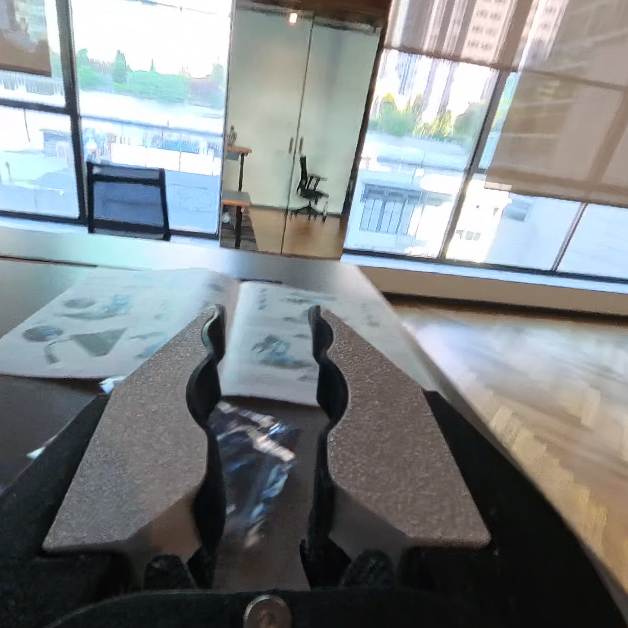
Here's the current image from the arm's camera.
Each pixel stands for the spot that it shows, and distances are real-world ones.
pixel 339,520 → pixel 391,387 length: 3.5 cm
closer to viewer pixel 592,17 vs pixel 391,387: Pixel 391,387
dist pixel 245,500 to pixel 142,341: 21.0 cm
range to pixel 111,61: 305.6 cm
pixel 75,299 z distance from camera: 44.5 cm
